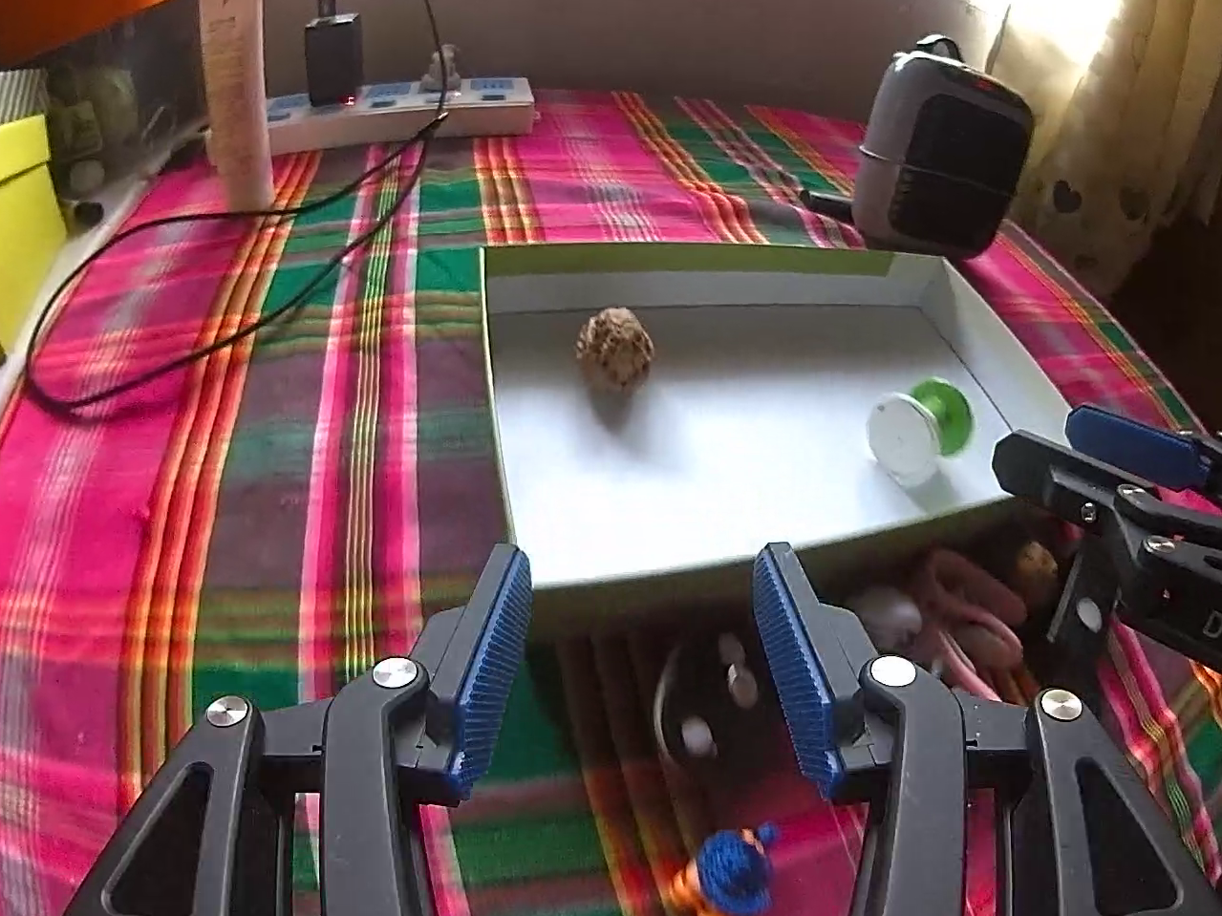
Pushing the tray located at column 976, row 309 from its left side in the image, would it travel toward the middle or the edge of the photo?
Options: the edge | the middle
the edge

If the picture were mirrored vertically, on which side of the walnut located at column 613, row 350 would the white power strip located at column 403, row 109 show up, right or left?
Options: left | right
left

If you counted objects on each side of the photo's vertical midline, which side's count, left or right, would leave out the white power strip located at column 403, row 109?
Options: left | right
right

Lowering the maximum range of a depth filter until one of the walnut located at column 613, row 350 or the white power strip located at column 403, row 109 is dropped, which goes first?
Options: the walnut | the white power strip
the white power strip

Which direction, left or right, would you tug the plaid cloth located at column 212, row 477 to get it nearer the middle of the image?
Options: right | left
right

